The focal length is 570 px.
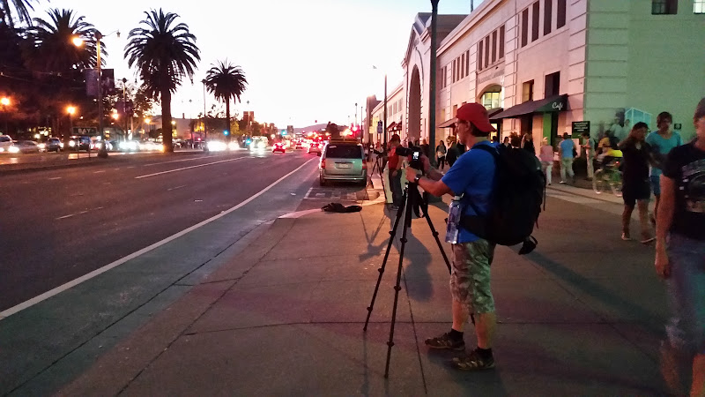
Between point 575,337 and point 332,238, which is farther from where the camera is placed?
point 332,238

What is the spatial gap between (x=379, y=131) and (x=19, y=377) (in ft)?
116

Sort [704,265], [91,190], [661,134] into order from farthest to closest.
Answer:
[91,190], [661,134], [704,265]

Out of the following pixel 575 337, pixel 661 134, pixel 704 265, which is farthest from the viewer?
pixel 661 134

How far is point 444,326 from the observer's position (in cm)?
507

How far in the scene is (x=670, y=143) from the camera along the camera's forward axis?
25.5 ft

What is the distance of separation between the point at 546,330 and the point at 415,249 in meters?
3.81

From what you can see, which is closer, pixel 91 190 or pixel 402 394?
pixel 402 394

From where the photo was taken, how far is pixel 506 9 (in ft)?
97.6

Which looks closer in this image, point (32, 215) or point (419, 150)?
point (419, 150)

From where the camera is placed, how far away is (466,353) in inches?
173

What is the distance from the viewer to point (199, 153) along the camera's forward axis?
67.2m

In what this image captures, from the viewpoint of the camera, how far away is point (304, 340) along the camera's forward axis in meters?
4.80

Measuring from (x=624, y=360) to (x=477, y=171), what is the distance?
1892mm

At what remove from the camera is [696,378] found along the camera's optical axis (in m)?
3.32

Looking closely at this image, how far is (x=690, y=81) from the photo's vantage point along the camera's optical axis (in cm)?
2019

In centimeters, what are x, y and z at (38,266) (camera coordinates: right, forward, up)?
(-444, 802, -96)

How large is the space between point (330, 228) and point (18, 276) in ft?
17.0

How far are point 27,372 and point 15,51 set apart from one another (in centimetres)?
6700

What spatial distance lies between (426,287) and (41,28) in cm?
5452

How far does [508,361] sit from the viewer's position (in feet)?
14.0

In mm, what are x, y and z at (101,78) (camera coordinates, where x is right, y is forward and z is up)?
(-17780, 40281, 8531)

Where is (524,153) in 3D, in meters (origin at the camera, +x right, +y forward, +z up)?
(1.15, 3.80, 0.30)
